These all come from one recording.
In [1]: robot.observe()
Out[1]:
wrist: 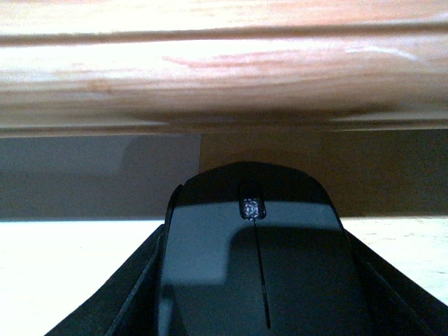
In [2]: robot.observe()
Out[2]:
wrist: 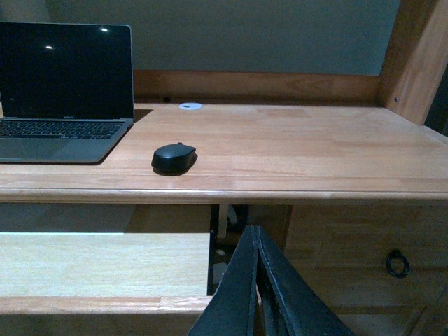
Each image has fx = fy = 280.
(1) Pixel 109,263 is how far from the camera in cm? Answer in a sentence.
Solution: The range from the camera to pixel 109,263 is 37.6 cm.
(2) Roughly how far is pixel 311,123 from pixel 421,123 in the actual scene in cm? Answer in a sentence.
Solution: Pixel 311,123 and pixel 421,123 sit about 26.4 cm from each other.
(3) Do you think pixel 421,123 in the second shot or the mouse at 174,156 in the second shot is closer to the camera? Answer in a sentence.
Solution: When pixel 421,123 in the second shot and the mouse at 174,156 in the second shot are compared by distance to the camera, the closer is the mouse at 174,156 in the second shot.
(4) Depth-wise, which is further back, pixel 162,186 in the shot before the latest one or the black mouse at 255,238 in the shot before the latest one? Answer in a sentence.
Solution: Of pixel 162,186 in the shot before the latest one and the black mouse at 255,238 in the shot before the latest one, the camera is farther from pixel 162,186 in the shot before the latest one.
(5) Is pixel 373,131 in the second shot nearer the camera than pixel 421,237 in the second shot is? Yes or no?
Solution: No
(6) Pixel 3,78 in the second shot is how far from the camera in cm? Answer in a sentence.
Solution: Pixel 3,78 in the second shot sits 62.0 cm from the camera.
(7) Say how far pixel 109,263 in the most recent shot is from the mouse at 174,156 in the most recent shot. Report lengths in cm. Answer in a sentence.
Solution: The Euclidean distance from pixel 109,263 in the most recent shot to the mouse at 174,156 in the most recent shot measures 17.3 cm.
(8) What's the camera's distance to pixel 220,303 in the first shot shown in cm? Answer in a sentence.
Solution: The camera's distance to pixel 220,303 in the first shot shown comes out to 7.0 cm.
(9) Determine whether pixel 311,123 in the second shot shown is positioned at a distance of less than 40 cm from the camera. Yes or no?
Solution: No
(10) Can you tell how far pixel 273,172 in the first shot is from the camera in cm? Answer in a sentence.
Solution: The camera sees pixel 273,172 in the first shot at a depth of 10.1 cm.
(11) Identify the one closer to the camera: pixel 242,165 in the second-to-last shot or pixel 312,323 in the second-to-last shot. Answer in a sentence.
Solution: When pixel 242,165 in the second-to-last shot and pixel 312,323 in the second-to-last shot are compared by distance to the camera, the closer is pixel 312,323 in the second-to-last shot.
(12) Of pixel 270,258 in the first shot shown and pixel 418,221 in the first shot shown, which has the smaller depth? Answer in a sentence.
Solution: Out of pixel 270,258 in the first shot shown and pixel 418,221 in the first shot shown, closest to the camera is pixel 270,258 in the first shot shown.
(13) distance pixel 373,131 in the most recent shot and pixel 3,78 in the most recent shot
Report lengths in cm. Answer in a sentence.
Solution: Between pixel 373,131 in the most recent shot and pixel 3,78 in the most recent shot, the distance is 83.4 cm.
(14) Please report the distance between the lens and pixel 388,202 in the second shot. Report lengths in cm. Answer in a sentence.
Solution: The camera sees pixel 388,202 in the second shot at a depth of 40.6 cm.
